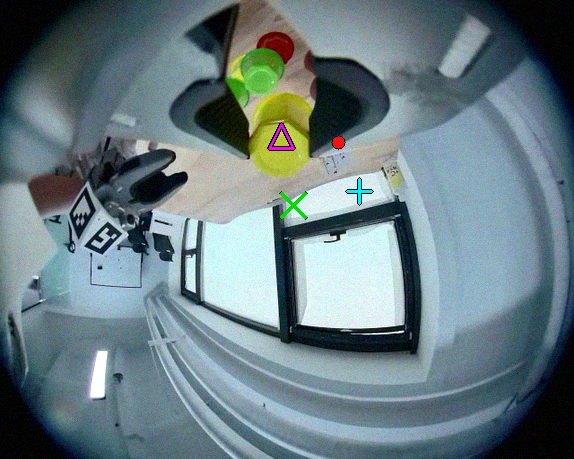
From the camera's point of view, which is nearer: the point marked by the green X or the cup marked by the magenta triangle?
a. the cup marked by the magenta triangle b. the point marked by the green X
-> a.
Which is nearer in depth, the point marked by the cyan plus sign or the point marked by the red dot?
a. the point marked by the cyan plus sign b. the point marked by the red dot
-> b.
